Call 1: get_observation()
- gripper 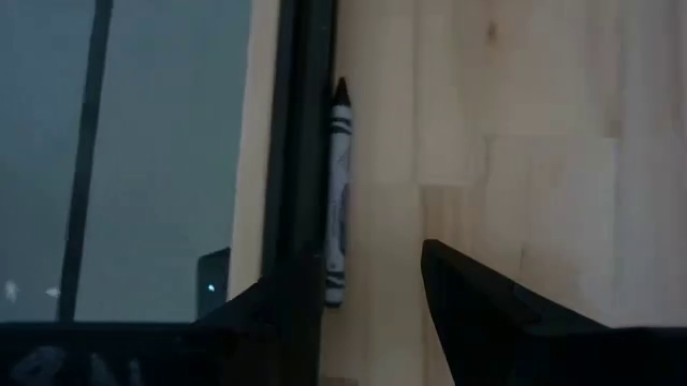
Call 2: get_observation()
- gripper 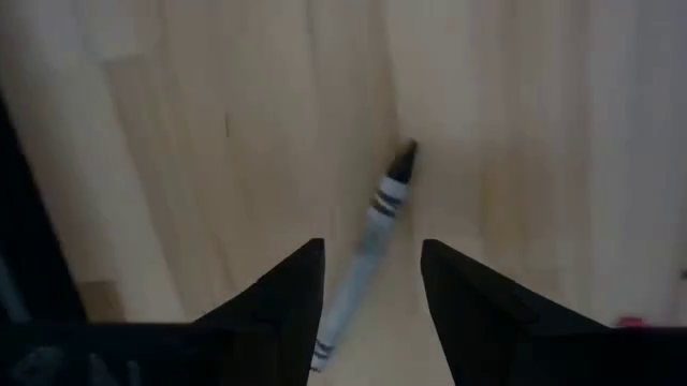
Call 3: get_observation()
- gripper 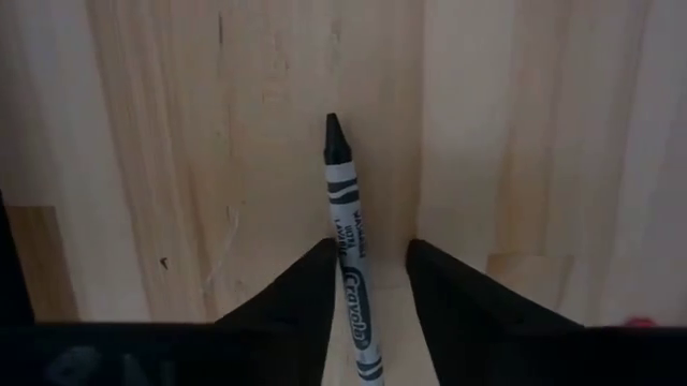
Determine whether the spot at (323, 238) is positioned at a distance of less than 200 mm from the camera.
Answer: Yep.
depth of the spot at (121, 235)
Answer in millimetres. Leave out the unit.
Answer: 86
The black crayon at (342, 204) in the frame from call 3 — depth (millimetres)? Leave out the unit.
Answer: 77
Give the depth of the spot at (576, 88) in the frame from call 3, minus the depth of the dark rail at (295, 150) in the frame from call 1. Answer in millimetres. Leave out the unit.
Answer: -47
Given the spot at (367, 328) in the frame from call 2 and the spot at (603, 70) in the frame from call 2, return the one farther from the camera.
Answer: spot at (367, 328) in the frame from call 2
